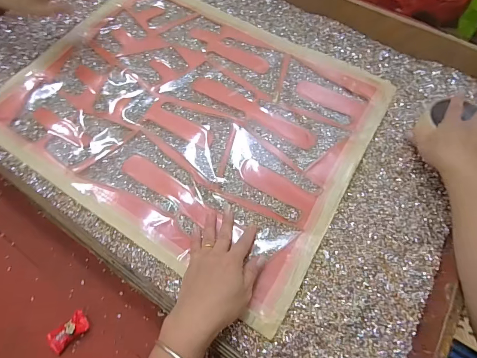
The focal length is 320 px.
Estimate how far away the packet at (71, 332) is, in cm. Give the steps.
Opposite edges: (50, 347), (86, 316)
Actual span ~ 5.8 cm
Span in the image = sqrt((86 - 50)**2 + (347 - 316)**2) = 48 px
Distance from the camera = focal length * actual span / span in the image = 320 * 5.8 / 48 = 38.7 cm
